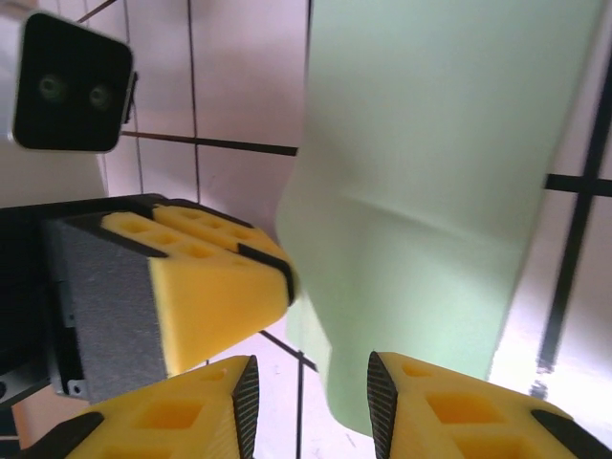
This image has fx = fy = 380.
Estimate the distance that separates point (474, 308) and point (129, 295).
A) 0.15 m
B) 0.10 m
C) 0.34 m
D) 0.23 m
B
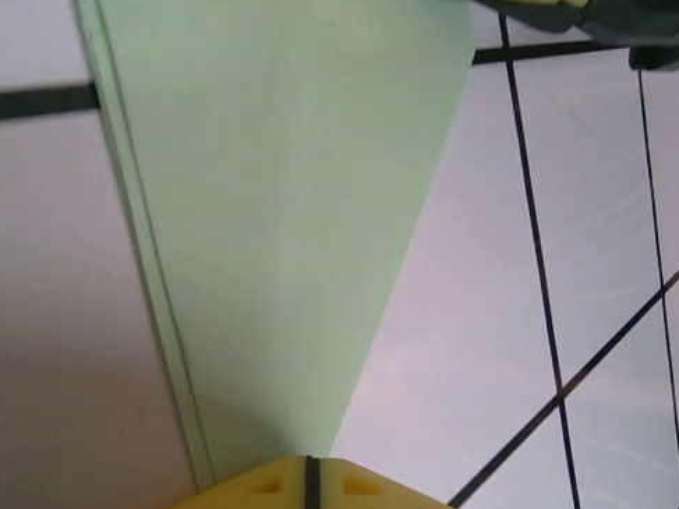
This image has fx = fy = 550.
Estimate the distance that separates point (438, 250) and point (109, 81).
A) 0.04 m
B) 0.08 m
C) 0.28 m
D) 0.15 m
B
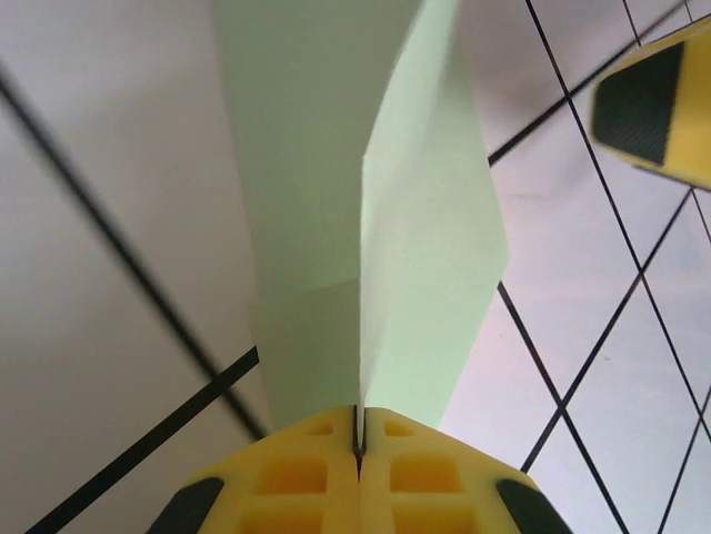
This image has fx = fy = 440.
Estimate the distance that separates point (513, 220) and point (324, 424).
A) 0.06 m
B) 0.12 m
B
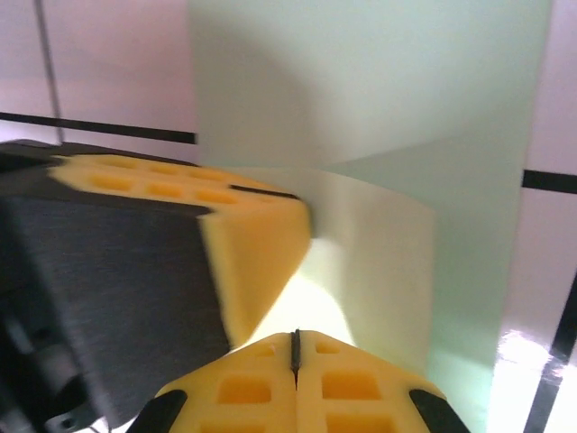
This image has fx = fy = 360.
Estimate the distance that separates point (465, 346) and point (141, 227).
A) 0.09 m
B) 0.05 m
C) 0.15 m
D) 0.03 m
A
